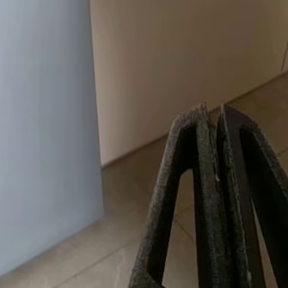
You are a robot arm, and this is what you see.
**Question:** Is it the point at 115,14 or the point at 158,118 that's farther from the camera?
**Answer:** My answer is the point at 158,118.

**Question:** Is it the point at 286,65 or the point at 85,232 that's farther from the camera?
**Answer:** My answer is the point at 286,65.

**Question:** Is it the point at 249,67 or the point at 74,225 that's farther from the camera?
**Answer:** My answer is the point at 249,67.

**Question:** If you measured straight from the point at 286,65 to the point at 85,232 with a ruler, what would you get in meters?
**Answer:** Around 0.73 metres, point to point.

